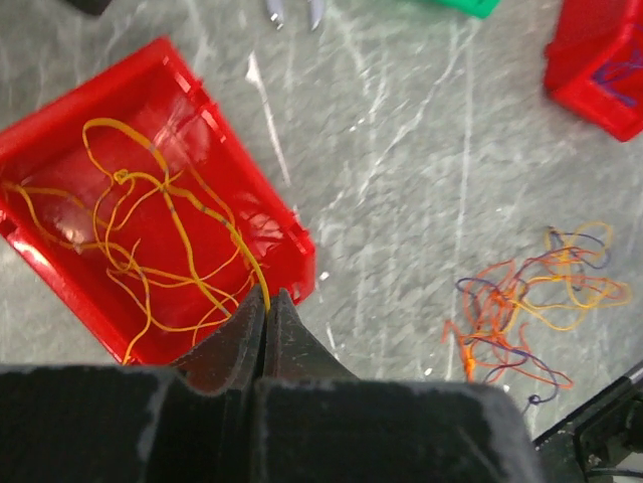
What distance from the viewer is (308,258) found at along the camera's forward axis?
0.258 meters

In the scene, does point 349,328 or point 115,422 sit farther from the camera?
point 349,328

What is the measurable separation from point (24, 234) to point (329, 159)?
223 millimetres

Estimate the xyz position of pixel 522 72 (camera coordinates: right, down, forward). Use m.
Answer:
(0.202, -0.169, 0.450)

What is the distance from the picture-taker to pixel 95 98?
19.9 cm

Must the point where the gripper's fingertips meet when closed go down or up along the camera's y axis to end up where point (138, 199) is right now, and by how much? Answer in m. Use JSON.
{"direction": "up", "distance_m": 0.046}

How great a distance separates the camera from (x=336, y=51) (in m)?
0.348

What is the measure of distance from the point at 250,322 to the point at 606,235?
54.4cm

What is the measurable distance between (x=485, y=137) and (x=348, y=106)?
0.507ft

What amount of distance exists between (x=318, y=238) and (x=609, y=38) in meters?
0.317

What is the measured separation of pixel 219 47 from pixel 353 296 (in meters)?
0.216

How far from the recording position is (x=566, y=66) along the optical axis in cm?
43.4

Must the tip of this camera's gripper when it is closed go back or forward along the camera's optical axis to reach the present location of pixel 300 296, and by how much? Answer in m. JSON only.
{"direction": "forward", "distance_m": 0.136}

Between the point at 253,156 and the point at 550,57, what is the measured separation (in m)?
0.341

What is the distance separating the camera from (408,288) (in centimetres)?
39.0

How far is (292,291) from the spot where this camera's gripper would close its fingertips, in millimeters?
131

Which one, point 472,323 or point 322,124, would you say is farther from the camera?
point 472,323

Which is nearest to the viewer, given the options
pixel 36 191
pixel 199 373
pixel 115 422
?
pixel 115 422

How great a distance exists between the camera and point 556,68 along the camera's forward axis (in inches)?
17.57

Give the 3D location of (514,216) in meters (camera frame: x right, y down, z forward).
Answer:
(0.194, -0.025, 0.450)

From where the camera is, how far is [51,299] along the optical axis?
259mm

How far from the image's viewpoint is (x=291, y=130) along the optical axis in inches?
13.10

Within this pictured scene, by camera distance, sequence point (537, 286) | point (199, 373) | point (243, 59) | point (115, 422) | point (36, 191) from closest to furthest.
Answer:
point (115, 422) < point (199, 373) < point (36, 191) < point (243, 59) < point (537, 286)

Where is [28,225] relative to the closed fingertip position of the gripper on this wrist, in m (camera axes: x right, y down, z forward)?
(-0.123, -0.026, 0.048)

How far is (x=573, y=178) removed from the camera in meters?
0.492

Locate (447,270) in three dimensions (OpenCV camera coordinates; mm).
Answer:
(116, 27, 411)

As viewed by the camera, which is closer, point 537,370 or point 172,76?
point 172,76
